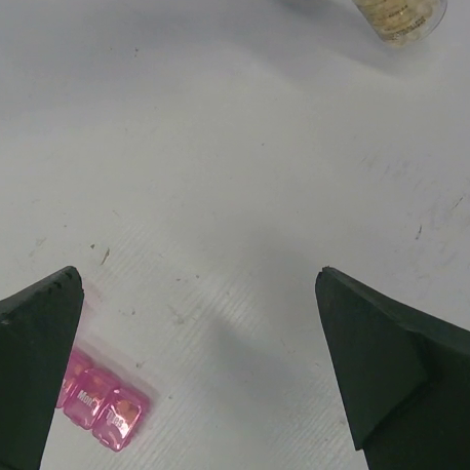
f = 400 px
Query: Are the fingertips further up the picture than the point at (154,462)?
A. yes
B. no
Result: A
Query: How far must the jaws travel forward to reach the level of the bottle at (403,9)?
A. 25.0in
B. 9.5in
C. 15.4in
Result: B
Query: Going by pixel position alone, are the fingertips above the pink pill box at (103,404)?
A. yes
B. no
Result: A
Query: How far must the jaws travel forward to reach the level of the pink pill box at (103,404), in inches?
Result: 0.3in
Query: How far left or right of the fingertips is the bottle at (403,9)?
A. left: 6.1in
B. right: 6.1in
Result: B
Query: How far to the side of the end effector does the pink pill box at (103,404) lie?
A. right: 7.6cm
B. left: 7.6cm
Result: B
